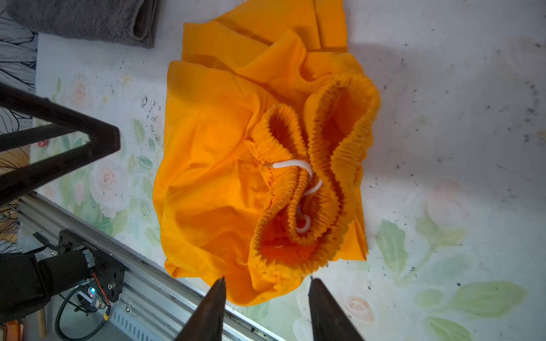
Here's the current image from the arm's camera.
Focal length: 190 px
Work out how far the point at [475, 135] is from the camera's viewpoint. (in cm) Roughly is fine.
17

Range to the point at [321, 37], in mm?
201

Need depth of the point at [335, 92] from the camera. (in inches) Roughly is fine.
5

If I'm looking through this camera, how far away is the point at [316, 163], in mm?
147

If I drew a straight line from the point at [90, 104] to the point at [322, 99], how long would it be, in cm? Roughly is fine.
46

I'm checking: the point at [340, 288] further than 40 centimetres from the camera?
no

